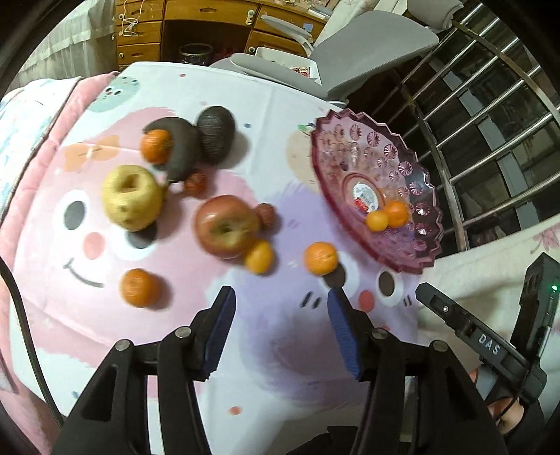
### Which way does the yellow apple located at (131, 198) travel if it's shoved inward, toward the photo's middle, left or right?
right

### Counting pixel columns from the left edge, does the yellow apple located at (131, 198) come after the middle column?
no

